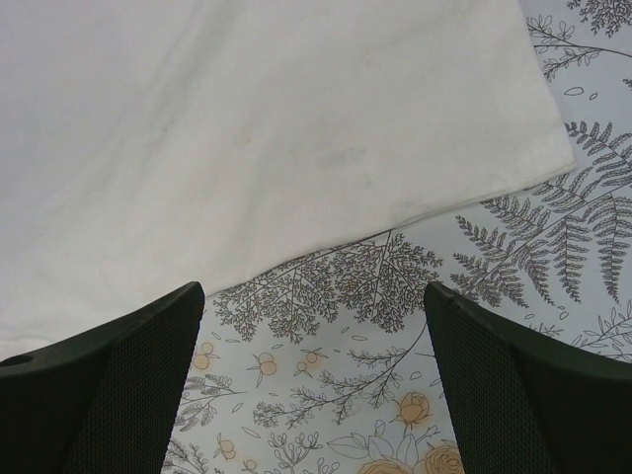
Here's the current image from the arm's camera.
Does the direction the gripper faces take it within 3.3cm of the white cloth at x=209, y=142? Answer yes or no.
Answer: No
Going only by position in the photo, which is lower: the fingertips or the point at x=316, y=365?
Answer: The point at x=316, y=365
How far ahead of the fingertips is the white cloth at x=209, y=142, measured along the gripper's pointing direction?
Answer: 12.3cm
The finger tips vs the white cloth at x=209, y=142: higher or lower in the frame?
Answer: Lower
